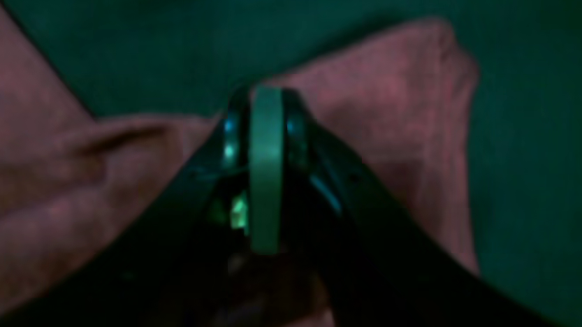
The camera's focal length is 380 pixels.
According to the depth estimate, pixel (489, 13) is 12.5 centimetres from the camera.
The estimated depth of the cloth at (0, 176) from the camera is 12.5 centimetres.
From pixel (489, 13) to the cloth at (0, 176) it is 17.1 centimetres.
